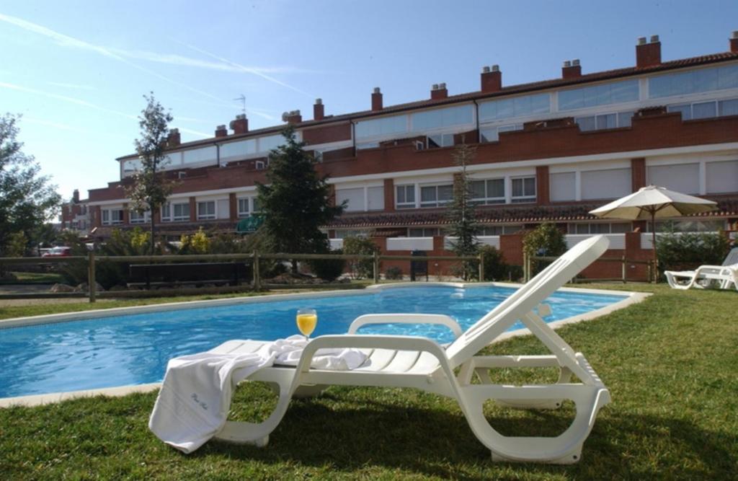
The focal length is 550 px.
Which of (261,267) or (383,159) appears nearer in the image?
(261,267)

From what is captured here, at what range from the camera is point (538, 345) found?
18.1 feet

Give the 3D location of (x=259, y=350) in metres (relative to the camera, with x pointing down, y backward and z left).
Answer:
(0.69, -3.42, 0.68)

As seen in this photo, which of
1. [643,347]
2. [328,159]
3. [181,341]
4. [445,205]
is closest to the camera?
[643,347]

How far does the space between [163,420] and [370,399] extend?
1.43 m

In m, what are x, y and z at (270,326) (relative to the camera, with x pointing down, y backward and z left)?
(1.50, -9.62, 1.72)

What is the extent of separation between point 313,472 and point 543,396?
1.26 m

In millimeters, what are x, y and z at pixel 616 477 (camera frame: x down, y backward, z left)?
(1128, -2625, -1182)

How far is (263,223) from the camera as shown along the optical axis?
20906 mm

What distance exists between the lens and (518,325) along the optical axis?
9070 mm

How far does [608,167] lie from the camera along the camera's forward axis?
25.6m

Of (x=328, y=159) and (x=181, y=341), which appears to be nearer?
(x=181, y=341)

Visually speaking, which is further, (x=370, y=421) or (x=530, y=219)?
(x=530, y=219)

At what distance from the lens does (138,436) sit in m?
3.18

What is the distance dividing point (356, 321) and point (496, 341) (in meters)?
2.23

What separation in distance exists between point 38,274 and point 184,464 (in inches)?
1054

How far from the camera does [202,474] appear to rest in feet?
8.73

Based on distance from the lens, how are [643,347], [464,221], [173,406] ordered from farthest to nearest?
[464,221], [643,347], [173,406]

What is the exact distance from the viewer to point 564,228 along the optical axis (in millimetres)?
25516

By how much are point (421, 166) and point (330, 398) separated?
26.7 metres

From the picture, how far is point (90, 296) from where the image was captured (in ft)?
36.6

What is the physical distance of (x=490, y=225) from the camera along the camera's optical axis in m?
27.3

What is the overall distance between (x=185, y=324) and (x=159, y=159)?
599 inches
